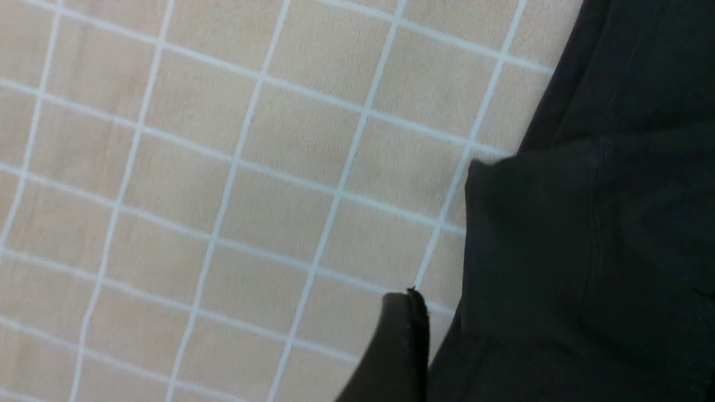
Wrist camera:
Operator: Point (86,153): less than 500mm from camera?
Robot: Yes
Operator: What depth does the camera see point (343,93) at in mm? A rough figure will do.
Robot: 218mm
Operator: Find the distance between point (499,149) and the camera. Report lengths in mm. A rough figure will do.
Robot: 219mm
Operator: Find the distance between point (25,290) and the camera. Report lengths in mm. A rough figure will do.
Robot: 242mm
